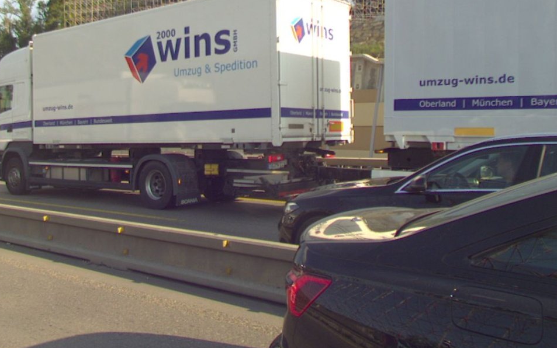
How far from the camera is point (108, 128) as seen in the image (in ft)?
39.8

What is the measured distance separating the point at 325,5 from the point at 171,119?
356cm

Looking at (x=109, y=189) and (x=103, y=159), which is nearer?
(x=109, y=189)

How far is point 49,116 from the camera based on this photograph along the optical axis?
43.8ft

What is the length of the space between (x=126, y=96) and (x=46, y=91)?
291cm

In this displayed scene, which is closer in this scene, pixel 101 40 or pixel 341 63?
pixel 341 63

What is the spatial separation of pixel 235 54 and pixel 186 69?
1.18 meters

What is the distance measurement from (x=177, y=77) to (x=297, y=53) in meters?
2.40

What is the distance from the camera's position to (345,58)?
37.8ft

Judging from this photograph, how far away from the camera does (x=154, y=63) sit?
37.0 ft

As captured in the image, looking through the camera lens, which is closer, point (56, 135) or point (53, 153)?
point (56, 135)

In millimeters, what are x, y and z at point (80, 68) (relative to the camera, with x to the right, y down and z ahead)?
(-4449, -2314, 12574)

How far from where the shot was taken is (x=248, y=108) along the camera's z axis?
32.8ft

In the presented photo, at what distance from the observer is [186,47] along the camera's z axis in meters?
10.7

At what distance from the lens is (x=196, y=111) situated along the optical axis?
1067 cm

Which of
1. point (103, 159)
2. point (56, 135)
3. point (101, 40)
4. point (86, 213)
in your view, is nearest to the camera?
point (86, 213)

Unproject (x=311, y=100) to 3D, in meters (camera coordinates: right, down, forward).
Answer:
(0.57, -1.27, 10.45)

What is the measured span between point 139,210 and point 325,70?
180 inches

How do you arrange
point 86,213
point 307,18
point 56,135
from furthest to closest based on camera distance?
point 56,135 > point 86,213 > point 307,18

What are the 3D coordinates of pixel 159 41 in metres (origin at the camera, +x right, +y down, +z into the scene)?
(-2.33, -2.53, 11.12)

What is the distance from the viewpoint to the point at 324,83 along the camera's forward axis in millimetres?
10762

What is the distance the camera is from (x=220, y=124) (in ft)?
33.9

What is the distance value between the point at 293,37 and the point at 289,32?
156 millimetres
